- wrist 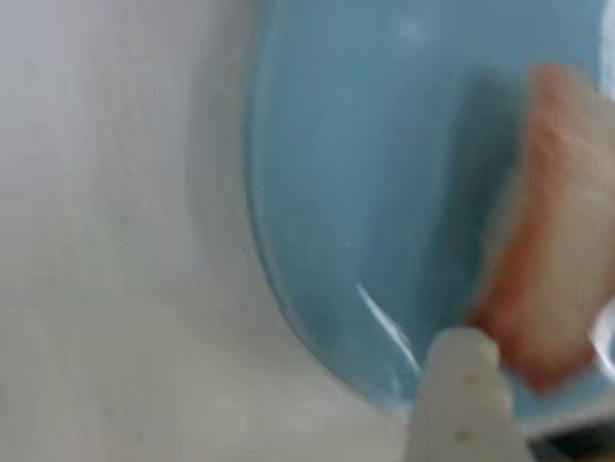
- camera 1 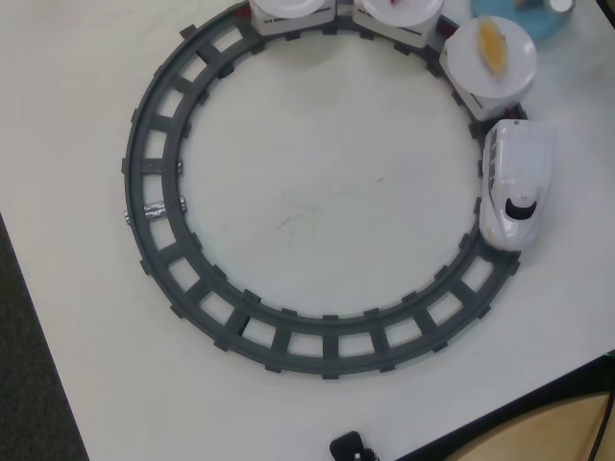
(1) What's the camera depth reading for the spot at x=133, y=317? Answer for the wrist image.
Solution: 0.168m
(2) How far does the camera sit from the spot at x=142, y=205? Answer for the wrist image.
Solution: 0.157m
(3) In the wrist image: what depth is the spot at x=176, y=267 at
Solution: 0.167m
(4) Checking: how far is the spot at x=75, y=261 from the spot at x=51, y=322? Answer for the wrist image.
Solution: 0.019m
